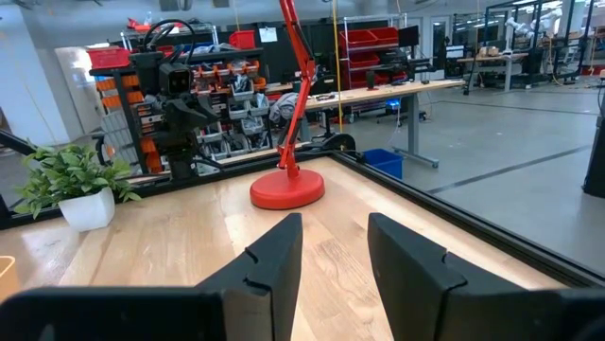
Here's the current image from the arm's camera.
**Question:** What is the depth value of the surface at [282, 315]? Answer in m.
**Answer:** 0.07

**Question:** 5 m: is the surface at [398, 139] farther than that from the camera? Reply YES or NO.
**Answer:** NO

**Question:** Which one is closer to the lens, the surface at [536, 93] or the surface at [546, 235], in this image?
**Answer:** surface at [546, 235]

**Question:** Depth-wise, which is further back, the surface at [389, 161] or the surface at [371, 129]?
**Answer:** surface at [371, 129]

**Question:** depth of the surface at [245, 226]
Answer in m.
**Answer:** 0.50

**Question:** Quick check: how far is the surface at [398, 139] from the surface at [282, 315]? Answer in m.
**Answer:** 3.73

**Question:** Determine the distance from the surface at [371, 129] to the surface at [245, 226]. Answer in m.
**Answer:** 3.95

